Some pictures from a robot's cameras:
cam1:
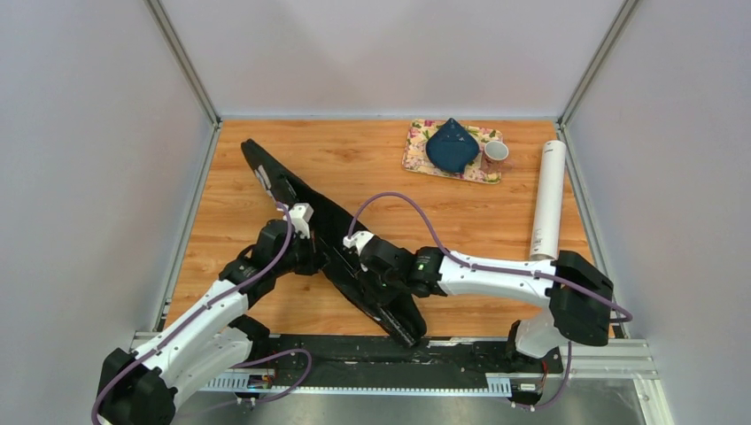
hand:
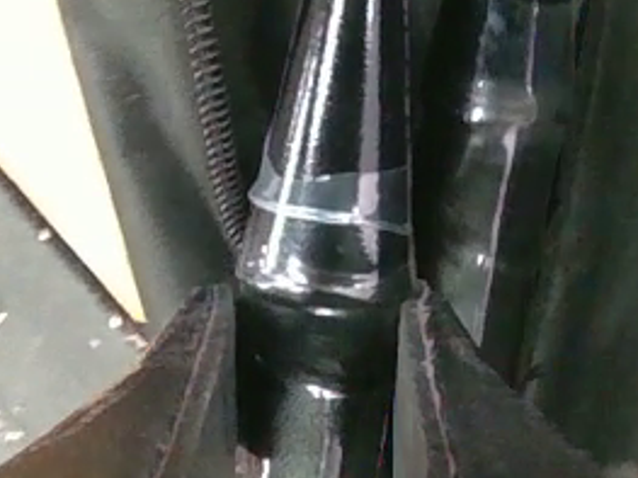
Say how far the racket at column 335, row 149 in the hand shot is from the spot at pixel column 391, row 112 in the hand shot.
Approximately 0.008 m.
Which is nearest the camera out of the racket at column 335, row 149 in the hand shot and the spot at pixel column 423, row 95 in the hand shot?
The racket at column 335, row 149 in the hand shot.
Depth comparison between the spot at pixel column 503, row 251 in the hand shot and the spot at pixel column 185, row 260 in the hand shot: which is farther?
The spot at pixel column 185, row 260 in the hand shot.
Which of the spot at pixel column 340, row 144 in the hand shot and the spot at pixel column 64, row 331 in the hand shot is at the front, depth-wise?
The spot at pixel column 340, row 144 in the hand shot.
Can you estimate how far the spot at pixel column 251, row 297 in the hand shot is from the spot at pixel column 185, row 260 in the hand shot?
Approximately 0.075 m.
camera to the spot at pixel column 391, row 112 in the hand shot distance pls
Approximately 0.129 m.
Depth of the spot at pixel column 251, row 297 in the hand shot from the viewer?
Approximately 0.135 m.
